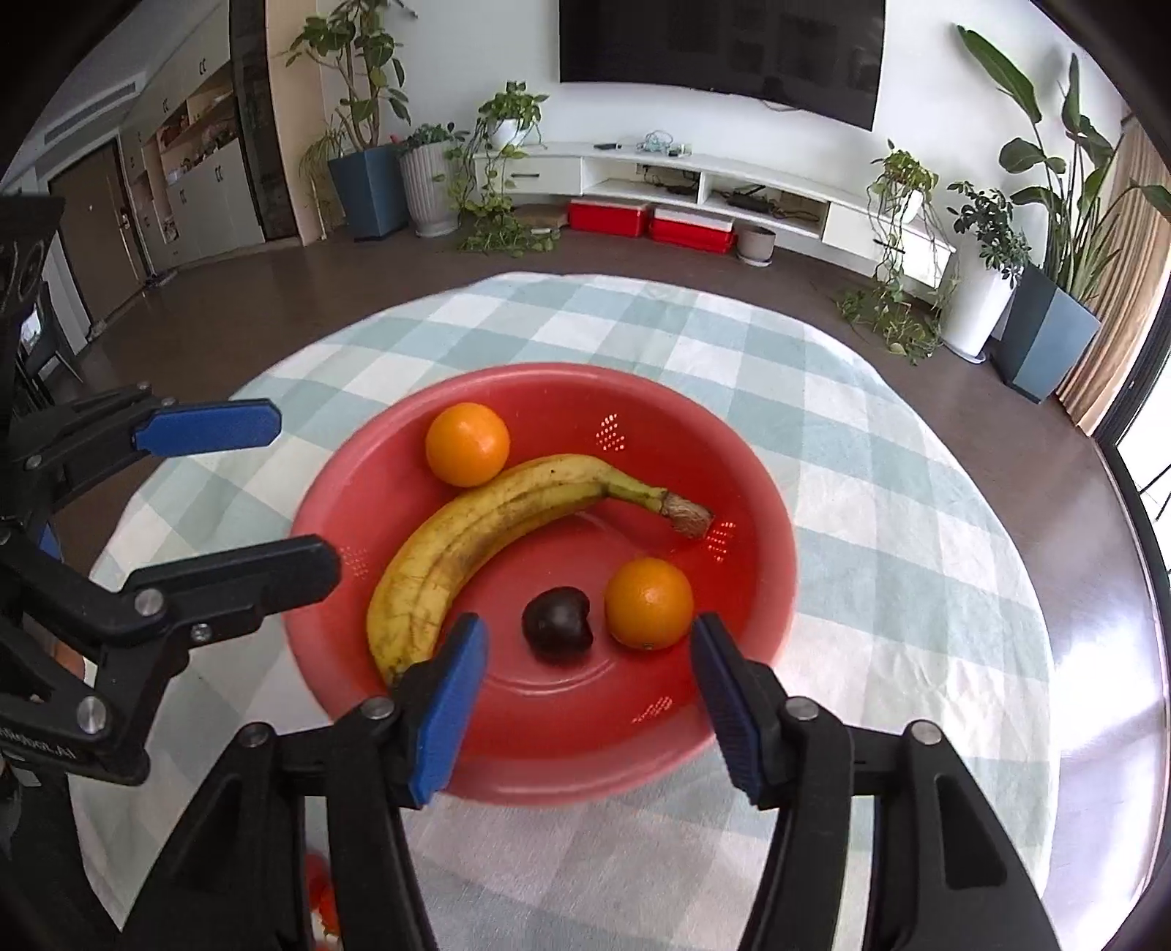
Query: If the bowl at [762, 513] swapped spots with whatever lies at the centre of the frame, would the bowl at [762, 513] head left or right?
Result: left
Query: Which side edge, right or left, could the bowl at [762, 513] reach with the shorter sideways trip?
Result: right
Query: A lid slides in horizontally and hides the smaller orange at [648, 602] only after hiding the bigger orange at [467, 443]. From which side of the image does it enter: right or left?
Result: left
